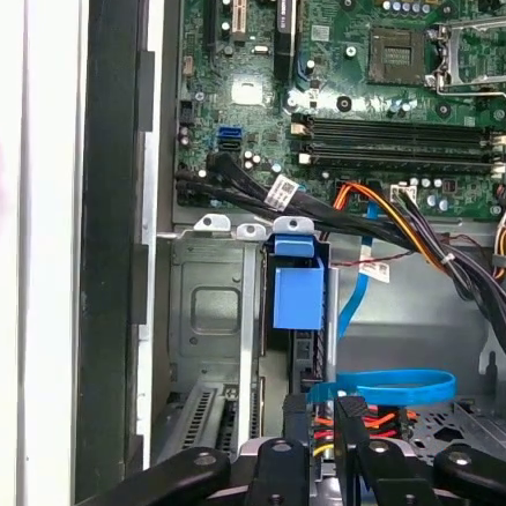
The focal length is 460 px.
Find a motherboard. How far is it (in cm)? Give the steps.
Location: (312, 57)
Opposite edges: (180, 78), (487, 89)
Span in pixels = √((487 − 180)² + (89 − 78)²) = 307 px
Actual span ≈ 22.7 cm
Depth = focal length × actual span ÷ span in pixels = 460 × 22.7 ÷ 307 = 34.0 cm
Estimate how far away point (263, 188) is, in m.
0.273
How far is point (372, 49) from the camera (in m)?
0.339
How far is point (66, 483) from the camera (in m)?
0.348
